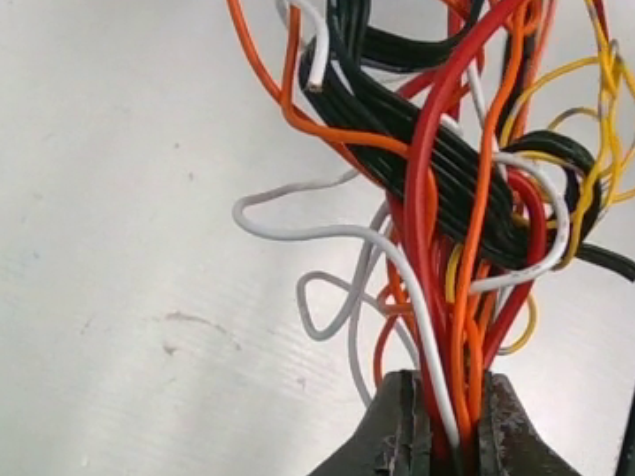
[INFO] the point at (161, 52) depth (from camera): 41 cm.
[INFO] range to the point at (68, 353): 35 cm.
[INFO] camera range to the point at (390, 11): 43 cm.
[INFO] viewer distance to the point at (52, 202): 37 cm.
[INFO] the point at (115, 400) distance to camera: 35 cm.
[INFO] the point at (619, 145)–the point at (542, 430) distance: 18 cm.
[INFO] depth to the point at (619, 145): 45 cm.
